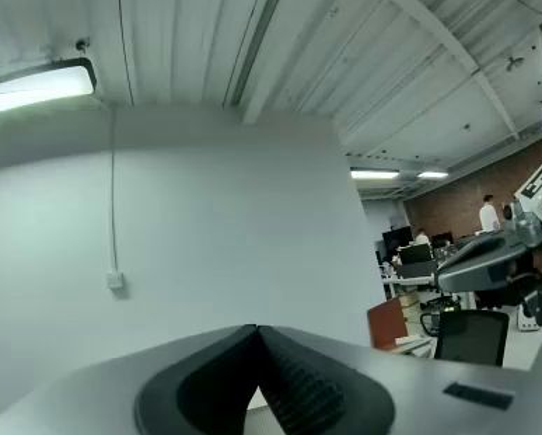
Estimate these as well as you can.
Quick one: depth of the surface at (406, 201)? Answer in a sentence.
The surface at (406, 201) lies at roughly 571 cm from the camera.
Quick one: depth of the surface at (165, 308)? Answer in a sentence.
The surface at (165, 308) lies at roughly 109 cm from the camera.
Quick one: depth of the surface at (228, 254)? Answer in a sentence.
The surface at (228, 254) lies at roughly 133 cm from the camera.
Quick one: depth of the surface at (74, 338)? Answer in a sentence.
The surface at (74, 338) lies at roughly 82 cm from the camera.
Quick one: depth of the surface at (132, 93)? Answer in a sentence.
The surface at (132, 93) lies at roughly 128 cm from the camera.
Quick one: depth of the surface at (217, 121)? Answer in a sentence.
The surface at (217, 121) lies at roughly 161 cm from the camera.
